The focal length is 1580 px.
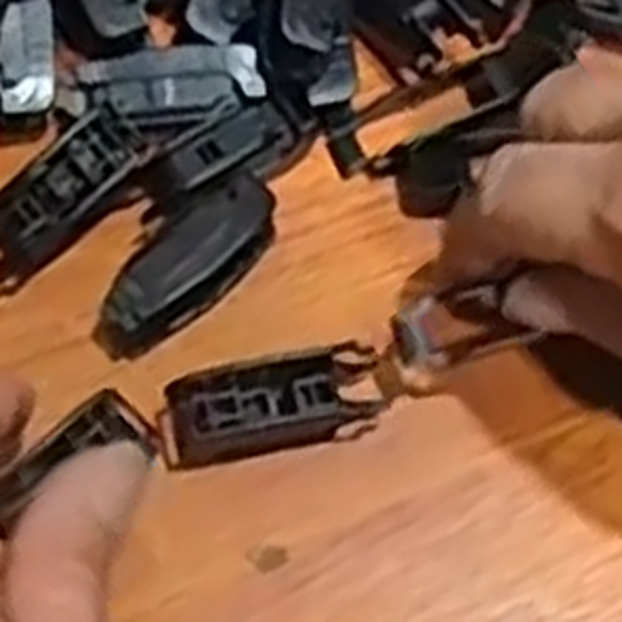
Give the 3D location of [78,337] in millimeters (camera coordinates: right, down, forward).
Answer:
(-55, 6, 372)

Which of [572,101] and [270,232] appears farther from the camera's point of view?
[270,232]

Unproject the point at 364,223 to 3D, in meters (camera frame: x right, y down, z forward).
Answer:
(0.013, -0.021, 0.388)

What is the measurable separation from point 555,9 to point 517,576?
14.3 cm

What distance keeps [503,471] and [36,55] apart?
0.492ft

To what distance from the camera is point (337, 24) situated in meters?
0.380

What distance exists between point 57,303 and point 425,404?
0.091m

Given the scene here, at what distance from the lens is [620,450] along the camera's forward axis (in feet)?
1.205

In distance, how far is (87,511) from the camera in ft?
1.036

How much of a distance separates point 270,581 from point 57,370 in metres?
0.070

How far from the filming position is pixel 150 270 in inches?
14.33

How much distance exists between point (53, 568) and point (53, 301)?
0.294ft

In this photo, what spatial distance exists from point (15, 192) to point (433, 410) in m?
0.112

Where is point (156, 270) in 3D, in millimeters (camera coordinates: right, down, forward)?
(-36, -9, 364)

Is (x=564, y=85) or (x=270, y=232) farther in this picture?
(x=270, y=232)

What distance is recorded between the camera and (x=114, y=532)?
0.318 m

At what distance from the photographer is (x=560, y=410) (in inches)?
14.60

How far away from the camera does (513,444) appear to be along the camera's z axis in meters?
0.368

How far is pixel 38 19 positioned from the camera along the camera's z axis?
1.268 ft

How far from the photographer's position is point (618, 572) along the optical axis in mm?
355
